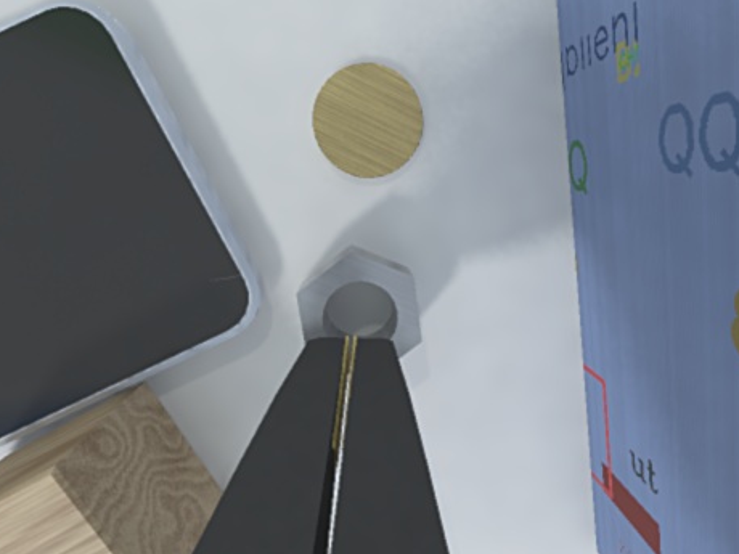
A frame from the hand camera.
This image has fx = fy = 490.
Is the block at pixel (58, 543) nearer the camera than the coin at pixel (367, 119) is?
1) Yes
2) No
1) Yes

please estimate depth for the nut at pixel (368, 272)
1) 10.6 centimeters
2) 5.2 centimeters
1) 10.6 centimeters

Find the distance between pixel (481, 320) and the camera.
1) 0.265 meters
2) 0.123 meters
2) 0.123 meters

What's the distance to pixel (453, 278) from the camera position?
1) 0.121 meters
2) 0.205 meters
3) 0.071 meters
1) 0.121 meters

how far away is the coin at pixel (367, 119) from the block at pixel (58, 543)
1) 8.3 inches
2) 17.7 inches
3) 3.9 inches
3) 3.9 inches

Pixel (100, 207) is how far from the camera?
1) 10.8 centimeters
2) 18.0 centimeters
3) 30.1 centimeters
1) 10.8 centimeters

